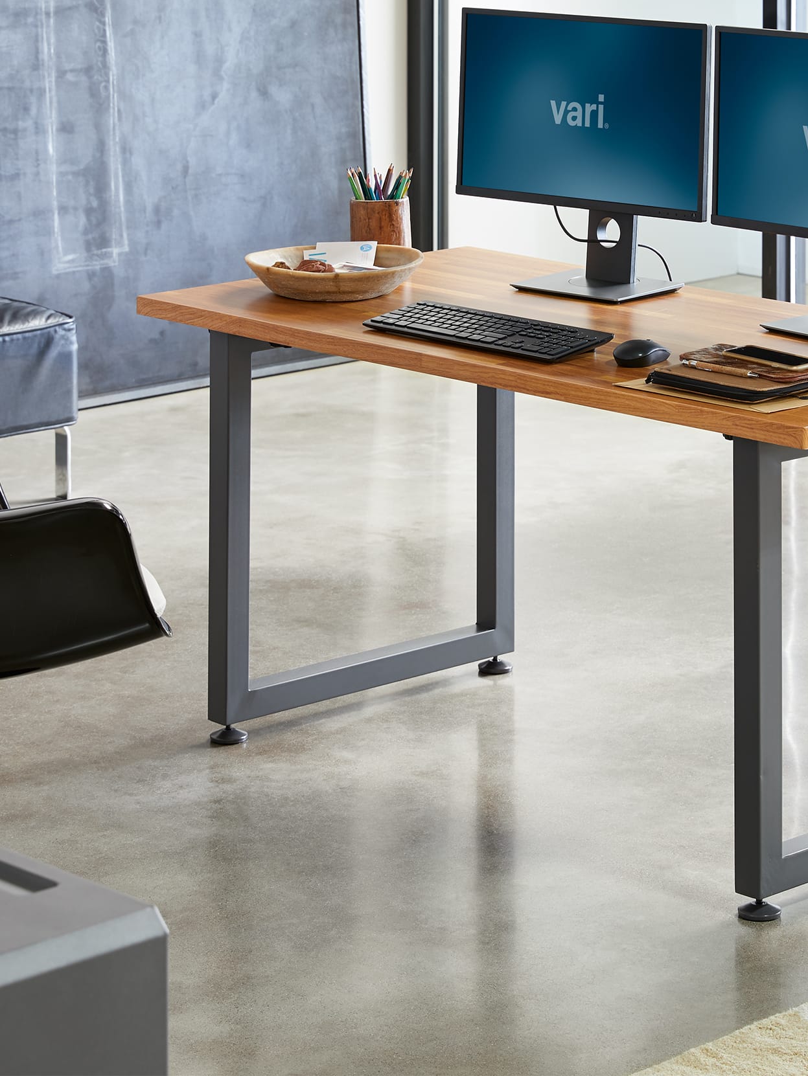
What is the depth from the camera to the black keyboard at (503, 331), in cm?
593.0
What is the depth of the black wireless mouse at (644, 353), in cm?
556.5
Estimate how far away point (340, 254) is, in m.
6.820
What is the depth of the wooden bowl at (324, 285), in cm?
648.9
